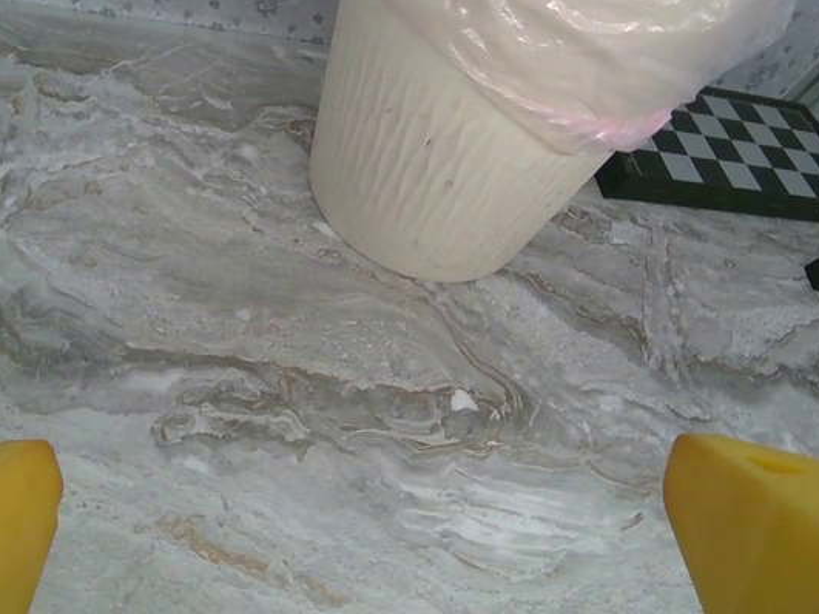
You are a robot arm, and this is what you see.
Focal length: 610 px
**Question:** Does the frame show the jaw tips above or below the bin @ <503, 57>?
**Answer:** In the frame, the jaw tips are below the bin @ <503, 57>.

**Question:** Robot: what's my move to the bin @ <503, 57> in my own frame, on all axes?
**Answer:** You'd move 3.0 inches to the right, 0.9 inches up and 10.6 inches forward.

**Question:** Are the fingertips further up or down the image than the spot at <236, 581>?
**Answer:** In the image, the fingertips appear further up.

